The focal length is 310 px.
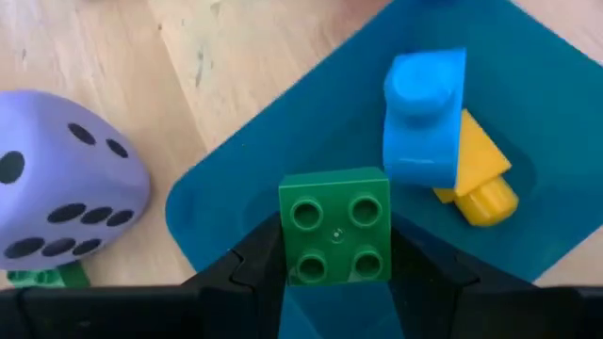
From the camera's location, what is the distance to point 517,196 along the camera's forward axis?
165 millimetres

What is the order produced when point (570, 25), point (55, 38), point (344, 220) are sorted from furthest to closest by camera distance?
point (55, 38)
point (570, 25)
point (344, 220)

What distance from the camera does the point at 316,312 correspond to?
0.179 meters

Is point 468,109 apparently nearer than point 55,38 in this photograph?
Yes

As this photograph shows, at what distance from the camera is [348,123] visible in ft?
0.612

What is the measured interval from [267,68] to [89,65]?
0.528 ft

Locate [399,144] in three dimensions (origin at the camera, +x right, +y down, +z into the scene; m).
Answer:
(0.042, -0.012, 0.133)

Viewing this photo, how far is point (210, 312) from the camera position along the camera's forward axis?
1.48 inches

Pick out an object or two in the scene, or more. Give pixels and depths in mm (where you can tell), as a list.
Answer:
- blue brick [424,117]
- green four-stud brick [336,238]: 90 mm

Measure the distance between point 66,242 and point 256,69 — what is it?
0.164 meters

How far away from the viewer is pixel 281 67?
223mm

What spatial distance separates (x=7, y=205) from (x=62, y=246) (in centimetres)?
4.1

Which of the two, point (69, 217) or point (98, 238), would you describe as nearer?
point (69, 217)

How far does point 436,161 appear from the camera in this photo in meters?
0.129

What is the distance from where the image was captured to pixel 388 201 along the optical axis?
0.088 meters

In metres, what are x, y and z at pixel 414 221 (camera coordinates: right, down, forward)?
(0.064, 0.029, 0.175)

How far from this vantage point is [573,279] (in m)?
0.160

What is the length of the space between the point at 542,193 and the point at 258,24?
0.219m
